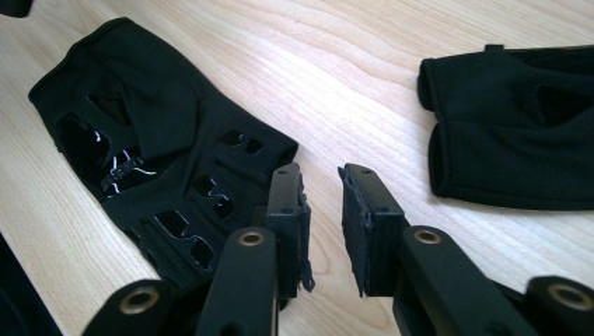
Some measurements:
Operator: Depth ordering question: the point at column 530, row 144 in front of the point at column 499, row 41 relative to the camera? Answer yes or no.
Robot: Yes.
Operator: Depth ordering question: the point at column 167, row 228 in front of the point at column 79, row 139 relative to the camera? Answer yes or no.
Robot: Yes.
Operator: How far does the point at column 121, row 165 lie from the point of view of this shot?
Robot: 6.8 in.
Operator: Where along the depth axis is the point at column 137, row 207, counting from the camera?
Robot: 6.4 in.
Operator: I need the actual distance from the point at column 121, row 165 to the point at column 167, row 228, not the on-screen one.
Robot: roughly 1.9 in
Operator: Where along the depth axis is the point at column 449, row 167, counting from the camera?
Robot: Looks like 6.0 in.
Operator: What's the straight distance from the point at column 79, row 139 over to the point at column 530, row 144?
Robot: I get 10.0 in.
